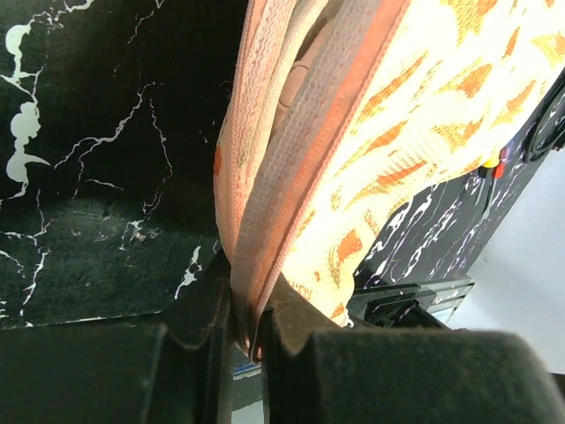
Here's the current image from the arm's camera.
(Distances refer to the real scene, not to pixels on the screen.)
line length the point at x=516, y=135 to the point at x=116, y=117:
47.8 cm
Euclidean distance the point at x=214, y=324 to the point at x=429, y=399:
5.4 cm
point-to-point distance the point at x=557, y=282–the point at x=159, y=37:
72.2 cm
